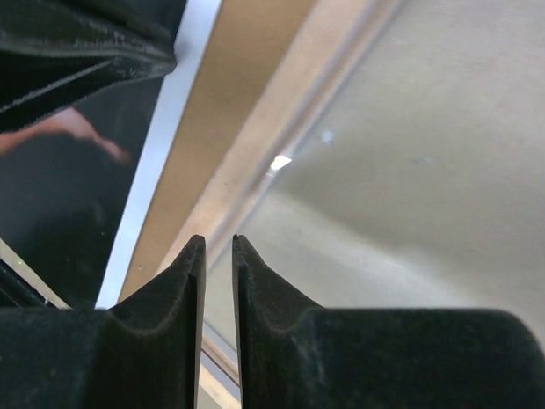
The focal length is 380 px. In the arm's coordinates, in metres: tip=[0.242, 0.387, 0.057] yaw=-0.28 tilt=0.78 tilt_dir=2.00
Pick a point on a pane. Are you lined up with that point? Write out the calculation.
Pane: at (421, 211)
Spot straight below the gripper: (266, 212)
Gap right in the picture ≈ 0.065 m
Gap up in the picture ≈ 0.012 m
Picture right, in the arm's axes = (cos(yaw), sin(yaw)) = (cos(-0.28), sin(-0.28)) = (0.961, -0.276)
Picture up, in the arm's axes = (-sin(yaw), cos(yaw)) = (0.276, 0.961)
Move = gap right × picture right + gap up × picture up = 0.065 × (0.961, -0.276) + 0.012 × (0.276, 0.961) = (0.066, -0.006) m
New position = tip + move = (0.242, 0.387) + (0.066, -0.006) = (0.308, 0.381) m
Length of the move = √(0.066² + (-0.006)²) = 0.066 m
Lined up (within 0.02 m)? 0.066 ≥ 0.02, so no
